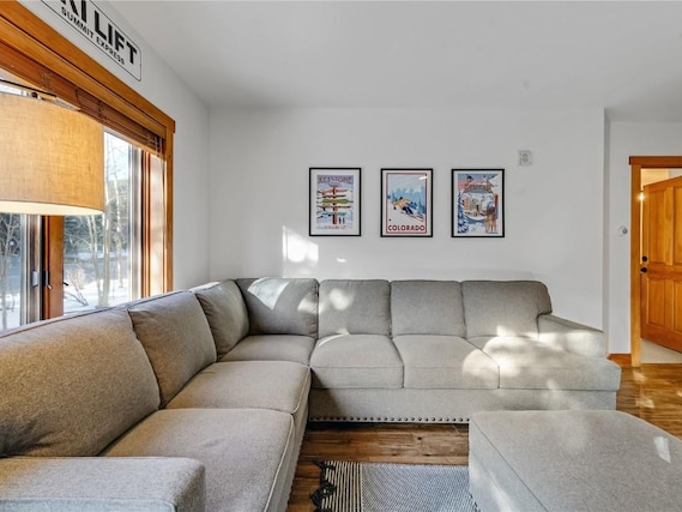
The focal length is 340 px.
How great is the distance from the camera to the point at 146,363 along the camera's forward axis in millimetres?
1441

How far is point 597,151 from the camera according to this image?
3149mm

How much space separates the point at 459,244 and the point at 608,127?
6.37 ft

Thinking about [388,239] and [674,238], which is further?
[674,238]

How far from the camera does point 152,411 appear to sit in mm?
1418

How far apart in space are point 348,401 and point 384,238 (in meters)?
1.56

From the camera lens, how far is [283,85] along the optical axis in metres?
2.79

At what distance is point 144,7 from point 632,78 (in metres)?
3.38

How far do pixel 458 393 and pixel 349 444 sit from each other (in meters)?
0.75

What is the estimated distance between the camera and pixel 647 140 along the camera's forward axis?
11.2 feet

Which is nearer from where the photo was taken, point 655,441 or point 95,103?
point 655,441

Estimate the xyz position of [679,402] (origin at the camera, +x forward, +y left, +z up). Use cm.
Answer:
(253, -256, -111)

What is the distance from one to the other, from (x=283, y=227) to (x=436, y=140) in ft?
5.42

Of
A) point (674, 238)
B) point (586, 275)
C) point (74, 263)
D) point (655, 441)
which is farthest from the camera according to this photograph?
point (674, 238)

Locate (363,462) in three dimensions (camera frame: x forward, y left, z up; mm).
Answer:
(1837, -125, -1111)

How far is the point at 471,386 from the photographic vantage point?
213 centimetres

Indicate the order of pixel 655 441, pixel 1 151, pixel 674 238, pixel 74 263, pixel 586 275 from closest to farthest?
1. pixel 1 151
2. pixel 655 441
3. pixel 74 263
4. pixel 586 275
5. pixel 674 238

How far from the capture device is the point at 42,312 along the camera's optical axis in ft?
5.24

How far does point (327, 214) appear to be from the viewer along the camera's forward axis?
3.21 meters

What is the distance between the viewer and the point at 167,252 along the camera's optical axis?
98.2 inches

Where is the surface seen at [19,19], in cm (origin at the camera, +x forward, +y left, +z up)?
(135, 125, 92)

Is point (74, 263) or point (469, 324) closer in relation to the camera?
point (74, 263)

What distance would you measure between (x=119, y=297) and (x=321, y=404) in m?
1.46
